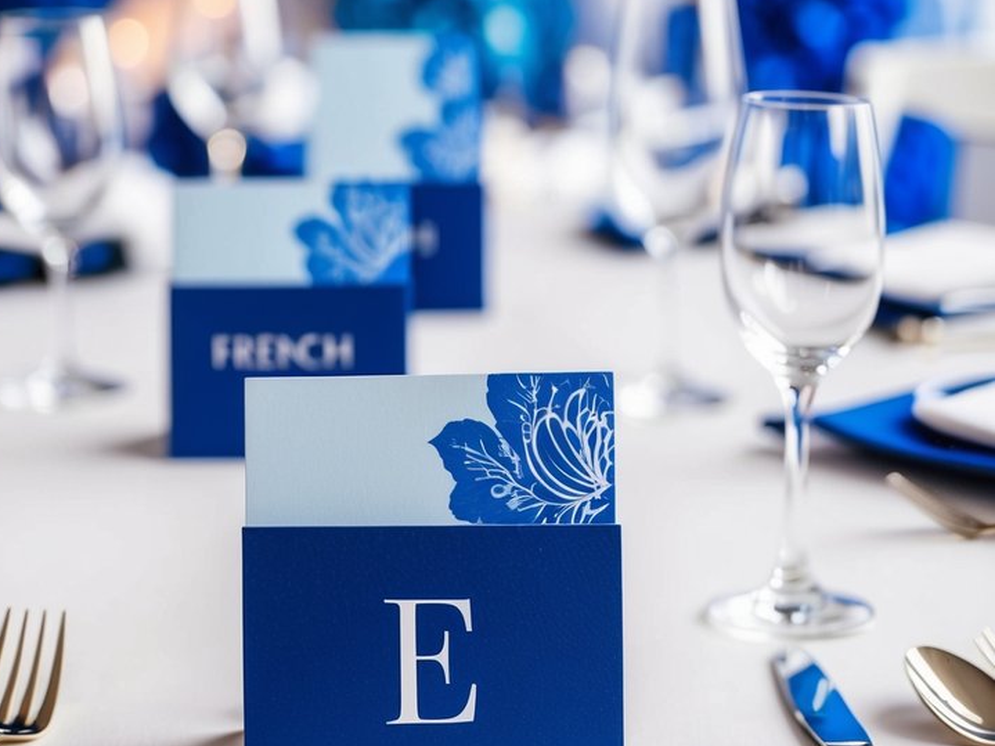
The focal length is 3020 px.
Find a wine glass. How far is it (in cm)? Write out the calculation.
Position in the image: (799, 303)
Edges: (789, 637), (808, 92)
Apparent size = sqrt((808 - 789)^2 + (637 - 92)^2) = 545 px
Physical size ≈ 20.8 cm
Distance = focal length * physical size / apparent size = 3020 * 20.8 / 545 = 115.3 cm
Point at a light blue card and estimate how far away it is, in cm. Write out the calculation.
Position in the image: (432, 450)
Edges: (247, 450), (613, 450)
Apparent size = 613 - 247 = 366 px
Physical size ≈ 12.5 cm
Distance = focal length * physical size / apparent size = 3020 * 12.5 / 366 = 103.1 cm
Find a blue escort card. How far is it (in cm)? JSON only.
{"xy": [432, 588], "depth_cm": 102.0}
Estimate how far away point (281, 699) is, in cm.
101.9
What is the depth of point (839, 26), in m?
3.009
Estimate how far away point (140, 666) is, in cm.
113.2
